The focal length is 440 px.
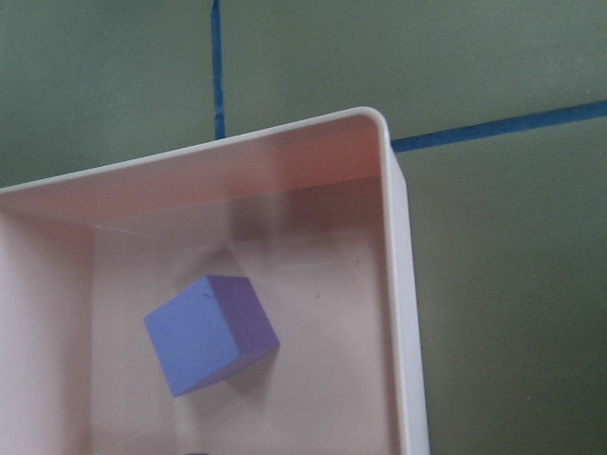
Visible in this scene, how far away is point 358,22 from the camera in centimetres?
34.8

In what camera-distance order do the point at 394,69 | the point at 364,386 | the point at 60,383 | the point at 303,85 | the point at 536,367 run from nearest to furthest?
the point at 536,367 → the point at 364,386 → the point at 394,69 → the point at 303,85 → the point at 60,383

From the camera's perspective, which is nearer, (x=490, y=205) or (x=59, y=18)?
(x=490, y=205)

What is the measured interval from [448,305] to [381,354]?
0.057m

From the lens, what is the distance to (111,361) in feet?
1.321

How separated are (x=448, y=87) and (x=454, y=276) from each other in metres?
0.134

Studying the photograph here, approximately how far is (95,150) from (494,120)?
37.4cm

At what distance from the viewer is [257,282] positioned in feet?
1.158

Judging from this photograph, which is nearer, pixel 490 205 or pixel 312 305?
pixel 490 205

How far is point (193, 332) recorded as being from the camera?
298 millimetres

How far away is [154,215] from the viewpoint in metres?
0.402

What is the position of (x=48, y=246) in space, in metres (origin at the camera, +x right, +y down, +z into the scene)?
(-0.227, 0.019, 0.390)

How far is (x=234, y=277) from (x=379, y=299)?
0.110 m

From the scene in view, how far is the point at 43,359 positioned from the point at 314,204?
268 millimetres

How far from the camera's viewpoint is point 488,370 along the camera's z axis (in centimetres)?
28.2

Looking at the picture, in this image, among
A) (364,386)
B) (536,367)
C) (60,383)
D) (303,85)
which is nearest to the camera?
(536,367)

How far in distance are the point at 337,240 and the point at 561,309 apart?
0.152 m

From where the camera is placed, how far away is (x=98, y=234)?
1.400 feet

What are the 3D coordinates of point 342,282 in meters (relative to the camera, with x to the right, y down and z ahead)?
(0.028, 0.041, 0.324)

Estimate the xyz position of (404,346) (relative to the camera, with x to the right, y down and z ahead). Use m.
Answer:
(0.048, 0.059, 0.213)

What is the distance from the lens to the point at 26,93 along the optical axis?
0.504 metres

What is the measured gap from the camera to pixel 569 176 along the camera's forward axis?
278 mm
